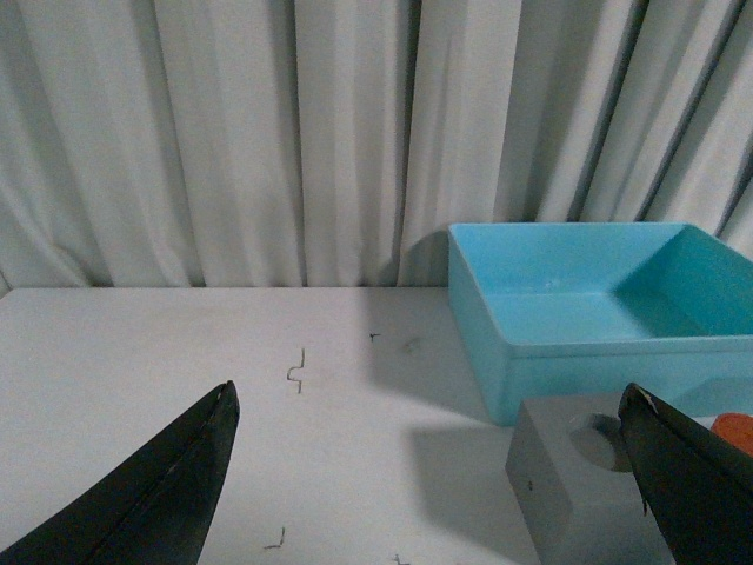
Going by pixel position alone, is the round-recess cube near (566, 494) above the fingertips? No.
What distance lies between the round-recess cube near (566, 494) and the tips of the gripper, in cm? ~23.1 centimetres.
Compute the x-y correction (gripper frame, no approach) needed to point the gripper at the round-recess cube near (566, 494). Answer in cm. Right: 10.6 centimetres; down: 17.8 centimetres.
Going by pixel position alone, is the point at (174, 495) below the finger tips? Yes.
